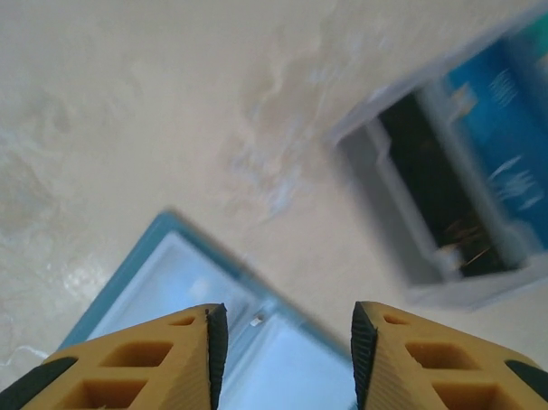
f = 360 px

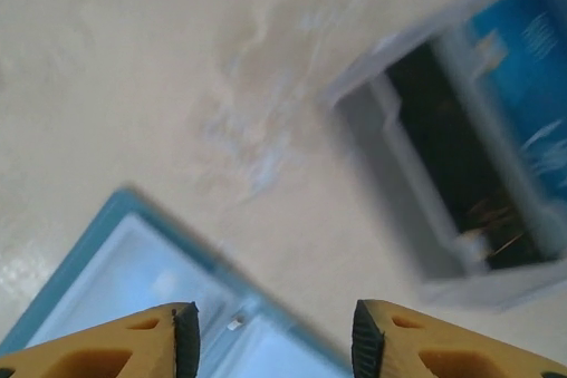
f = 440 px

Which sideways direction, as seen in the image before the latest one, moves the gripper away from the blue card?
Left
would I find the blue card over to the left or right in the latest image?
Right
